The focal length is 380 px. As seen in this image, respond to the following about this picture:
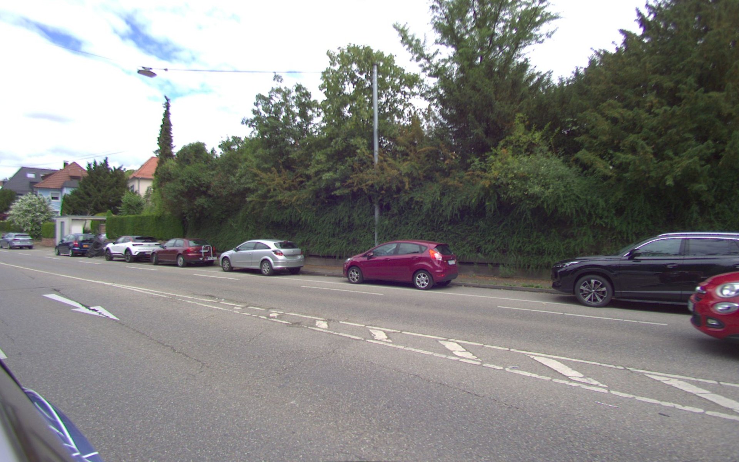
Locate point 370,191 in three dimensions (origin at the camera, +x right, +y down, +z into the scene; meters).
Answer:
(0.29, -1.55, 15.78)

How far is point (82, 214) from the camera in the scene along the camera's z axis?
4494 cm

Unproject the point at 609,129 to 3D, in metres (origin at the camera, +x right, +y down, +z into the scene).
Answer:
(6.98, -2.78, 10.93)

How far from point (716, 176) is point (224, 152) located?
22.6m

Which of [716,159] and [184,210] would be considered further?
[184,210]

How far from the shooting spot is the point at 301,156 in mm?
18762

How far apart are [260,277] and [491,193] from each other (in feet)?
29.0

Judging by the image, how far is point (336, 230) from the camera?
17297mm

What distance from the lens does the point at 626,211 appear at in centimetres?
1112

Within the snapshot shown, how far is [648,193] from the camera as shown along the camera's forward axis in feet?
35.7

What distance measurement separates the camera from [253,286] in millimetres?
11594

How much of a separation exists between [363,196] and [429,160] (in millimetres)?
3110

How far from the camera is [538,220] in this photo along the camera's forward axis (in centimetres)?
1249

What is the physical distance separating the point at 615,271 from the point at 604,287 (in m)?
0.41

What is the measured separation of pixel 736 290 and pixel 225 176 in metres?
21.2

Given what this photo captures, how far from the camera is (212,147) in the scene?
25.7 metres

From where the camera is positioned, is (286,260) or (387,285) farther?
(286,260)

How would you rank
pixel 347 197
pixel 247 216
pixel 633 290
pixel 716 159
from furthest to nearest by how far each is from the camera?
1. pixel 247 216
2. pixel 347 197
3. pixel 716 159
4. pixel 633 290

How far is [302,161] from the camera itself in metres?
19.4

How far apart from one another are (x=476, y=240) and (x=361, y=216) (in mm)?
4970

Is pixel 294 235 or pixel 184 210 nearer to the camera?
pixel 294 235

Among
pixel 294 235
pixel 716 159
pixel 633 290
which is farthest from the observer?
pixel 294 235

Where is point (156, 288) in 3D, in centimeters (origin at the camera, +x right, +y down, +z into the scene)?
(-588, 163, 1092)
